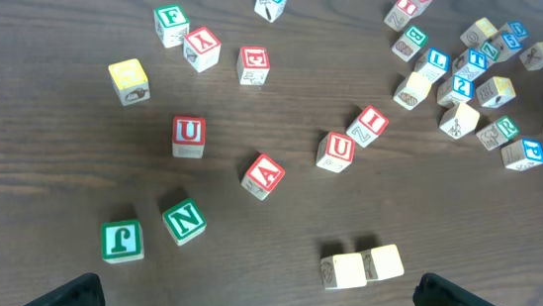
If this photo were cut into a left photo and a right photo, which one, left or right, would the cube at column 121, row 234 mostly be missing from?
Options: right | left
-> right
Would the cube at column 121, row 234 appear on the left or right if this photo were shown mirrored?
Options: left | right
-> right
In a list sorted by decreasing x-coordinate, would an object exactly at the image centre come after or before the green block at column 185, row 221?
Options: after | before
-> before
